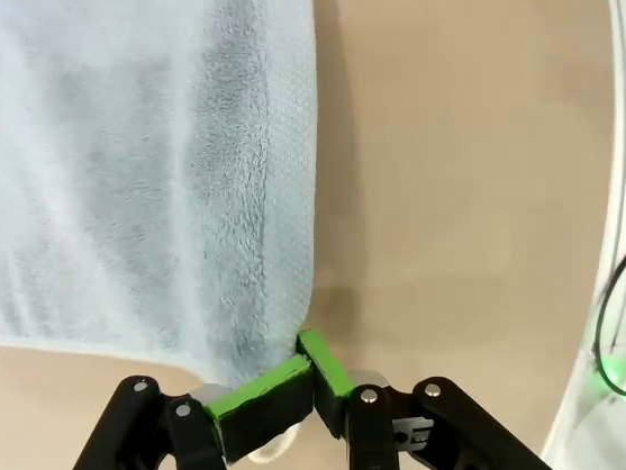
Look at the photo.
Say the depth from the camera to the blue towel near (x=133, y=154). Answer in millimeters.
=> Close to 156 millimeters.
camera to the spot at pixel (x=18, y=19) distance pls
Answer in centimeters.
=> I'd estimate 13.4 centimeters.
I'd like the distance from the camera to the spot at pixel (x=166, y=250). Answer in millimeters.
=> That's 163 millimeters.
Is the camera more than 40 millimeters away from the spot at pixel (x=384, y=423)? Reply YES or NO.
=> YES
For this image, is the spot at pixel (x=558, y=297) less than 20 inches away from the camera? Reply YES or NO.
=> YES
